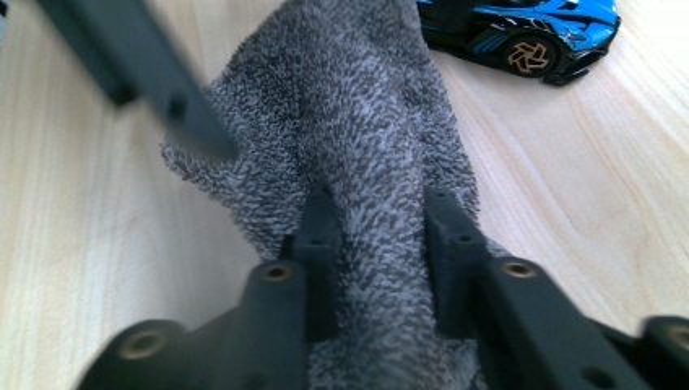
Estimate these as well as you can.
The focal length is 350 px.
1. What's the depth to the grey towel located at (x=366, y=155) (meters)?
Approximately 0.081 m
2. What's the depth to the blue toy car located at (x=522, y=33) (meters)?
Approximately 0.150 m
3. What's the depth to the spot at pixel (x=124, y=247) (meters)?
Approximately 0.138 m
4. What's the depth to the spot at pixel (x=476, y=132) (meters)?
Approximately 0.154 m
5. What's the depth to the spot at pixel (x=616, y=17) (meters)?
Approximately 0.157 m
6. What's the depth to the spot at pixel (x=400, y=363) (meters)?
Approximately 0.069 m
